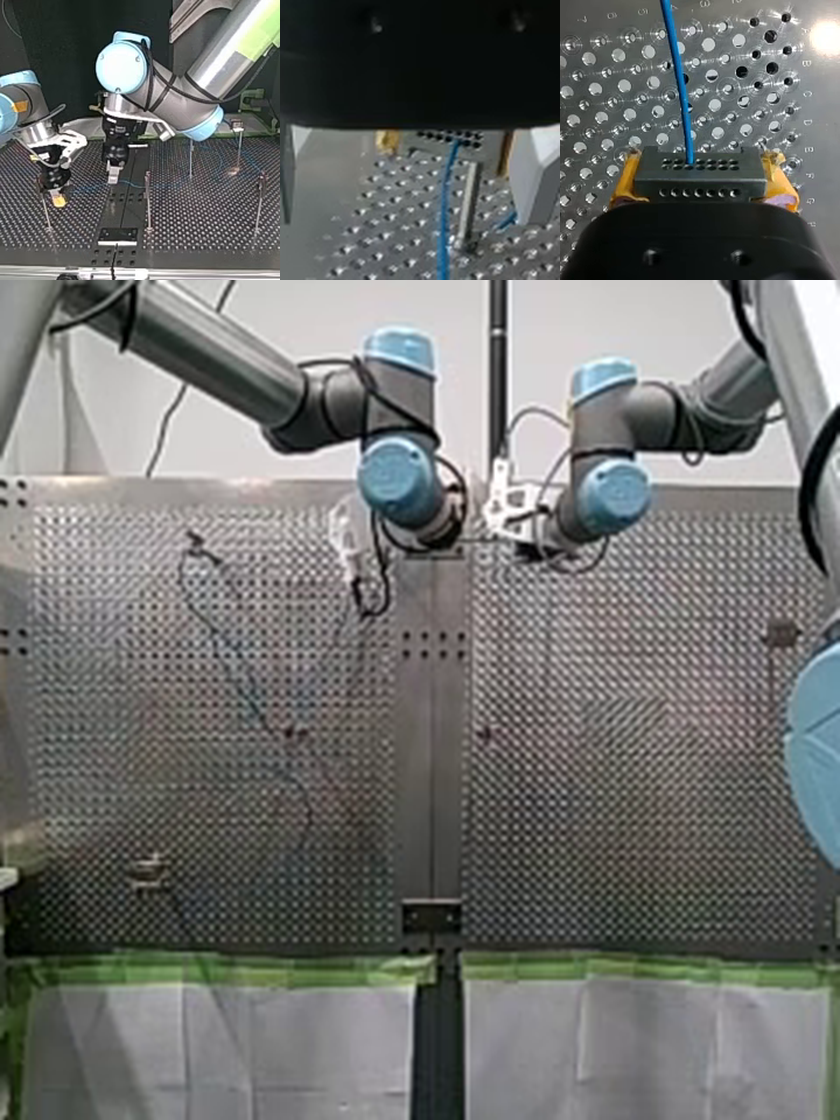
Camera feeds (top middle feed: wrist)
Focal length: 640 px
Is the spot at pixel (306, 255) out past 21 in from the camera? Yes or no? No.
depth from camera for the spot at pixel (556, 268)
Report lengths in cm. Roughly 39.8 cm.
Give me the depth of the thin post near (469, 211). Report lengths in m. Around 0.393 m.
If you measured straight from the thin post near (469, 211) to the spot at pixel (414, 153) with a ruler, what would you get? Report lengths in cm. I get 10.7 cm.
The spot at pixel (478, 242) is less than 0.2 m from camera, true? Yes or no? No.
